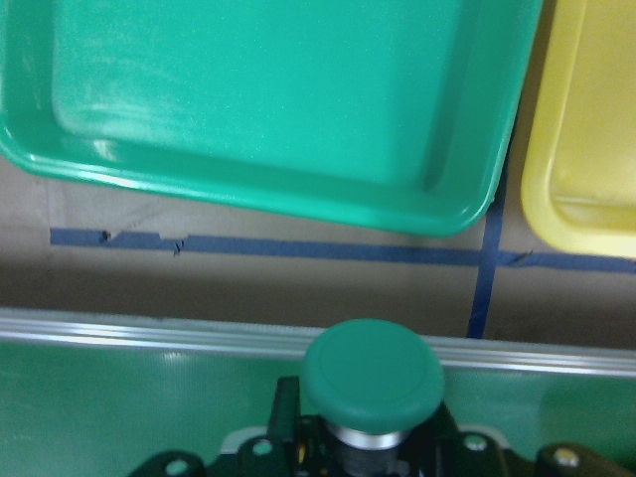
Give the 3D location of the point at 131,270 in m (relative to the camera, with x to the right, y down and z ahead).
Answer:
(-0.107, 0.018, 0.262)

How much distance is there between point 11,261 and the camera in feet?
0.845

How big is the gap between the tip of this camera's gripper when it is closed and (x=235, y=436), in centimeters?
5.6

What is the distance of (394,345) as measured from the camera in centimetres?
13.5

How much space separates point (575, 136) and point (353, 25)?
13.7cm

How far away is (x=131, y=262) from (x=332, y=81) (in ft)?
0.489

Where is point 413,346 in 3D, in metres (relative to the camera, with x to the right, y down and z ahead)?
(0.027, 0.031, 0.135)

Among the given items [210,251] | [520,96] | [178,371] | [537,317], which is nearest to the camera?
[178,371]

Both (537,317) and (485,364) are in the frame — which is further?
(537,317)

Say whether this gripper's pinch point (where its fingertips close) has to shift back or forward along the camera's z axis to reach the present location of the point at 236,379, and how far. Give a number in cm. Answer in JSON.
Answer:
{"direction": "forward", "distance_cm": 4.8}

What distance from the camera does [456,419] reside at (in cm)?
21.9

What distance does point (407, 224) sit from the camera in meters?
0.237

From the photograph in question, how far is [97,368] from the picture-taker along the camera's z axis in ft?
0.667

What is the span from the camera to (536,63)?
22.4 centimetres

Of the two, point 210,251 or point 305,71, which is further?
point 210,251

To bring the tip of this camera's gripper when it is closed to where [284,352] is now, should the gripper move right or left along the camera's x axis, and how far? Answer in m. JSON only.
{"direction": "left", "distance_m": 0.028}

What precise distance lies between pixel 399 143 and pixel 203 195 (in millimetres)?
108

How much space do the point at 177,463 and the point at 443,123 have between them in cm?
20.8

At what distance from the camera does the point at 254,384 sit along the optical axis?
0.684 feet

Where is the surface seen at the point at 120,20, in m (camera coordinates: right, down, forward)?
(-0.099, -0.109, 0.229)

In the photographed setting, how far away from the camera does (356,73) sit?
0.790 feet

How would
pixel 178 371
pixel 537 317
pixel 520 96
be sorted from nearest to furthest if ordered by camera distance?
pixel 178 371 → pixel 520 96 → pixel 537 317

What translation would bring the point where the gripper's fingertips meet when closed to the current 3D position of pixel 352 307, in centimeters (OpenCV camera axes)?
(0.7, -1.7, 11.5)

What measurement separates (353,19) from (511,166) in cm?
11.7

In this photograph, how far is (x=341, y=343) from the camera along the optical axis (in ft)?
0.449

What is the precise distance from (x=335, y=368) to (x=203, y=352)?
9.5cm

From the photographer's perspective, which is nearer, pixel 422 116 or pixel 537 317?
pixel 422 116
